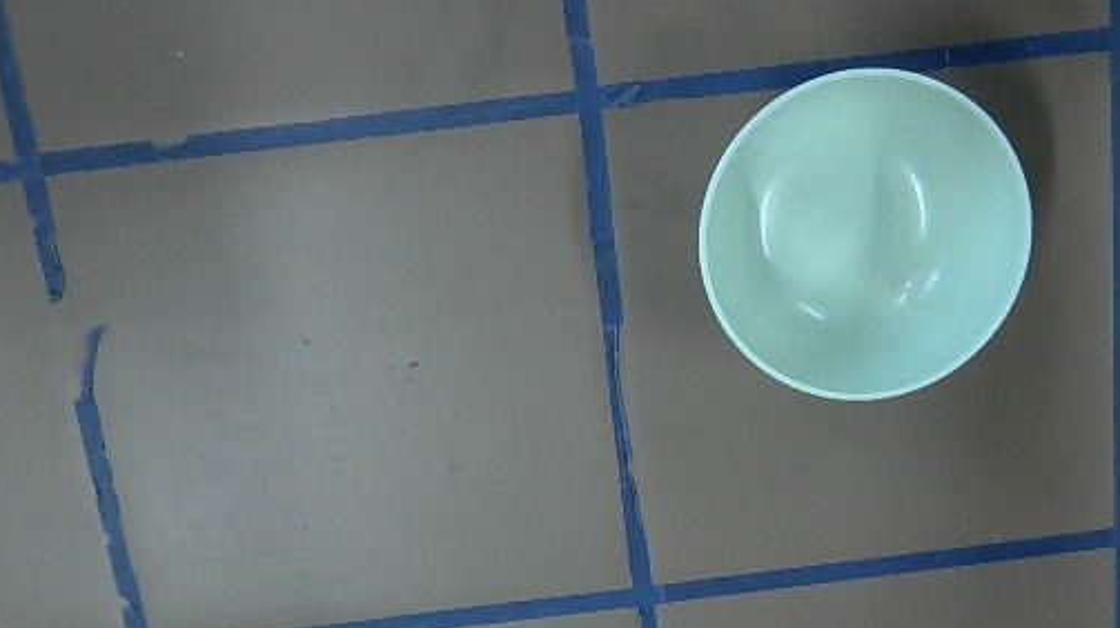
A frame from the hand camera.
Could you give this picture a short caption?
Pale green bowl on a taped grid
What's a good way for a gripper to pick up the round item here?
Pinch it gently by the rim, with one finger inside and one outside, and keep it level while lifting.
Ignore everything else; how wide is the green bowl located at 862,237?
0.135 meters
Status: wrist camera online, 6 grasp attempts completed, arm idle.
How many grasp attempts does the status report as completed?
6 grasp attempts
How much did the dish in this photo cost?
I can't tell its price from a photo.
